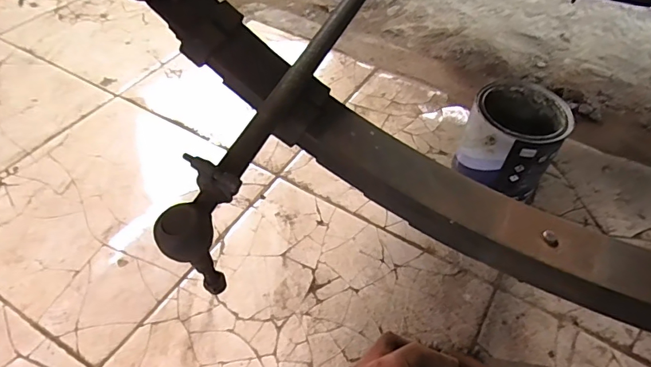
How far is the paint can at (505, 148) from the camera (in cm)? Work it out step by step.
Opposite edges: (538, 84), (489, 187)
Physical size ≈ 19.7 cm
Apparent size = √((538 - 489)² + (187 - 84)²) = 114 px
Focal length ≈ 450 px
Distance = focal length × physical size / apparent size = 450 × 19.7 / 114 = 77.8 cm
